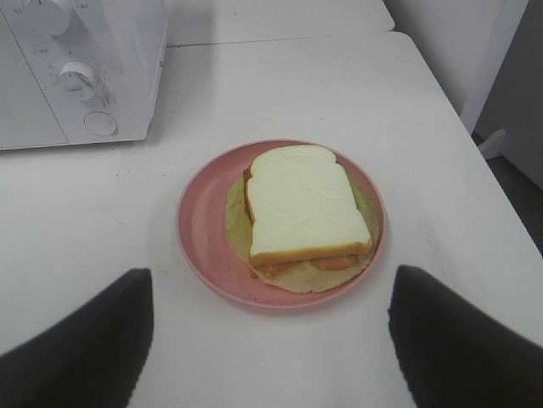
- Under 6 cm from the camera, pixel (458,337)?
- No.
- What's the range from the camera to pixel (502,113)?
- 128.3 cm.
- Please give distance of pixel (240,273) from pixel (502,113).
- 118.0 cm.
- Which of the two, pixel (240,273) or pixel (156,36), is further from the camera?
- Pixel (156,36).
